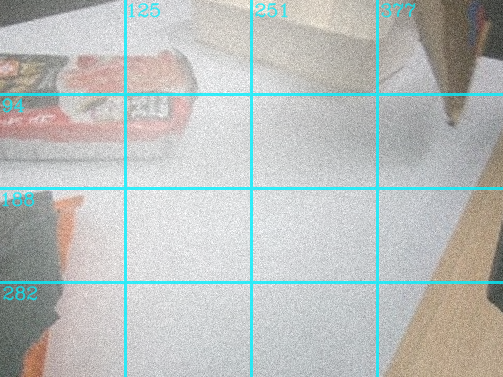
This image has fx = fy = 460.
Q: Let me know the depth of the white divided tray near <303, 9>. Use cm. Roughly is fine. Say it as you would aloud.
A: Forty-seven centimetres.
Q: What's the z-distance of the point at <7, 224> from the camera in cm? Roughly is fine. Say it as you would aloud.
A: Eight centimetres.
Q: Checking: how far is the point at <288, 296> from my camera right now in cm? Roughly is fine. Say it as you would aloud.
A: Twenty-two centimetres.
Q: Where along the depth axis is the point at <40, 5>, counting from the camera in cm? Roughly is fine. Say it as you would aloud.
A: Two hundred eighteen centimetres.
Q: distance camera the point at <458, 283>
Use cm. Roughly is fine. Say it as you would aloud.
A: Twenty-seven centimetres.
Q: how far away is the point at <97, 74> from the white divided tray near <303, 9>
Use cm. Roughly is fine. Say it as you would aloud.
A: Twenty-four centimetres.
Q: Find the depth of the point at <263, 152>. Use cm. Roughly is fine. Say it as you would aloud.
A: Thirty-three centimetres.
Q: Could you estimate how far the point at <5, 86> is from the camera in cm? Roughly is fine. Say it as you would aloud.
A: Thirty-three centimetres.
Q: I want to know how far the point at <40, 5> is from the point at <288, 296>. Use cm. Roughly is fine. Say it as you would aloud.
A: Two hundred forty-three centimetres.
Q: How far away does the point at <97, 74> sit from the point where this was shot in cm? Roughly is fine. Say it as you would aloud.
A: Thirty-two centimetres.
